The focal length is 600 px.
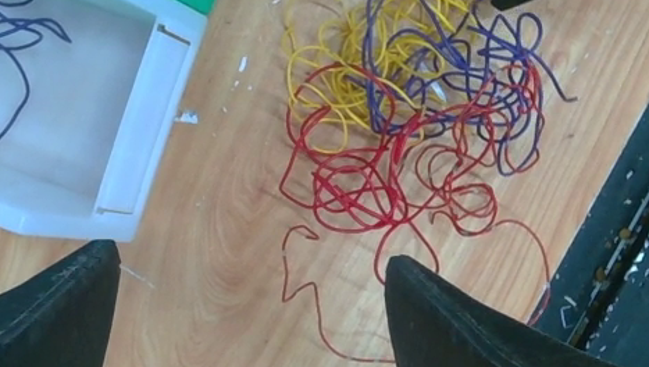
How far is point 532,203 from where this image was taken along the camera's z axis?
354 mm

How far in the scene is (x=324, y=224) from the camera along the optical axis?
34.0 cm

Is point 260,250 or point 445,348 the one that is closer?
point 445,348

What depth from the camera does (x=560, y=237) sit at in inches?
14.08

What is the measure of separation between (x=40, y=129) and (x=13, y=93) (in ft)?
0.08

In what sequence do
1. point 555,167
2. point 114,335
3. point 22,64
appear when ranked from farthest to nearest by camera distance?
point 555,167 > point 114,335 > point 22,64

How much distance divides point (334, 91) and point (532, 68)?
111mm

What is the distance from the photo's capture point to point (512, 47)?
0.34 m

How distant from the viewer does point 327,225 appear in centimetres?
34.0

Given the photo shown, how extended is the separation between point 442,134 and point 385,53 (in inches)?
2.15

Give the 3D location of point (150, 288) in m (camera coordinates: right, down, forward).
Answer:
(-0.099, 0.059, 0.331)

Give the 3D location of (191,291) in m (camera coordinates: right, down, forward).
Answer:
(-0.076, 0.061, 0.334)

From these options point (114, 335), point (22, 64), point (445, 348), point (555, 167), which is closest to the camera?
point (445, 348)

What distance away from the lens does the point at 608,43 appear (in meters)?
0.35

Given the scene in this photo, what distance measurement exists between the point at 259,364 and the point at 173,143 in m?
0.14

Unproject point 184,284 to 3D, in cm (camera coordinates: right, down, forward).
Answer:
(-8.0, 5.7, 33.3)

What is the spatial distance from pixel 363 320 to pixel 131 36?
0.20m

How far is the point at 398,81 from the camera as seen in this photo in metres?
0.34

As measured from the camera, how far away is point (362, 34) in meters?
0.33

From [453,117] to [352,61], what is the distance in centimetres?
6.4

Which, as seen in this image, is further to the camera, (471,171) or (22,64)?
(471,171)

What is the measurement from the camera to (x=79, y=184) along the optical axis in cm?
31.7

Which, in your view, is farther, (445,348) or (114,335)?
(114,335)
